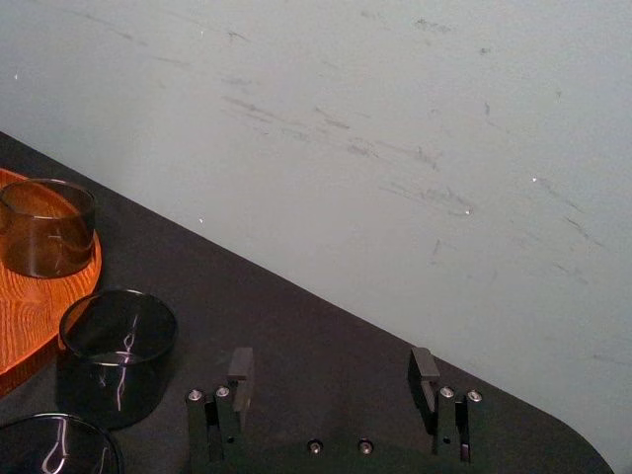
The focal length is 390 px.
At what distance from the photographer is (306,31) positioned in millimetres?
368

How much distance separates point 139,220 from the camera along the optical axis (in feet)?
1.485

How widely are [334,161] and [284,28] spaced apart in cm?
13.6

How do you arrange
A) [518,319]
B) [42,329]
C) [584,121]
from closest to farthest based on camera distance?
[42,329] → [584,121] → [518,319]

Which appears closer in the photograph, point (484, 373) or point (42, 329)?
point (42, 329)

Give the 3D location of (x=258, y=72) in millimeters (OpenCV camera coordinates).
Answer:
(-61, -174, 394)

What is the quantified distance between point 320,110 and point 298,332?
22.2 centimetres

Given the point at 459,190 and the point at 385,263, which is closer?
the point at 459,190

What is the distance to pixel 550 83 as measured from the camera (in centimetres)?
32.5

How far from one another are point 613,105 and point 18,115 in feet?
2.182

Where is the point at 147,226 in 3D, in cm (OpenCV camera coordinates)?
(-19.7, -1.9, 44.8)

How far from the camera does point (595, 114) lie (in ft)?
1.060

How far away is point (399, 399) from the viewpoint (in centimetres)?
35.2

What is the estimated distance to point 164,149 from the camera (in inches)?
17.89

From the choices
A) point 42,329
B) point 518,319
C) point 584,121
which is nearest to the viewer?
point 42,329

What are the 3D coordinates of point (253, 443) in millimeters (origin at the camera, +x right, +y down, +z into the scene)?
(-44, 137, 264)

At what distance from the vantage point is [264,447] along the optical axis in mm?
263

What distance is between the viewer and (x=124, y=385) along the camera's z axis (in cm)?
22.1

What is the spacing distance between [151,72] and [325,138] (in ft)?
0.693

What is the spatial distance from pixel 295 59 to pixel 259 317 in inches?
10.04

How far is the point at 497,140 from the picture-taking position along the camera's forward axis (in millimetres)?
352

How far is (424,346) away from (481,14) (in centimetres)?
33.2

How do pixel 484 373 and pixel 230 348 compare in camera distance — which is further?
pixel 484 373
